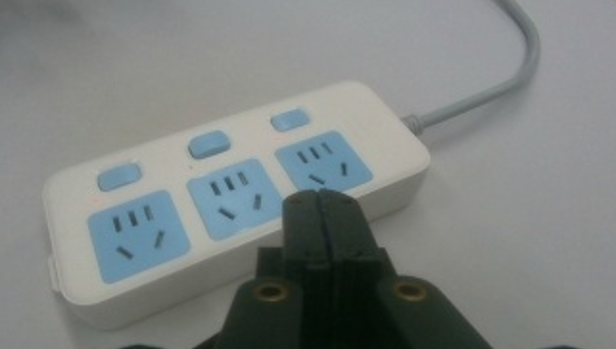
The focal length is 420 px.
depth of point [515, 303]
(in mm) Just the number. 187
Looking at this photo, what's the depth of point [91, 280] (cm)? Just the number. 15
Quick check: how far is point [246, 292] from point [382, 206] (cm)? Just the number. 14
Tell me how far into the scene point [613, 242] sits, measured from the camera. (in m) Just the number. 0.21
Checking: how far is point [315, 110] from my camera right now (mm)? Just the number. 214
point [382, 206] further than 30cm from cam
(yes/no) no
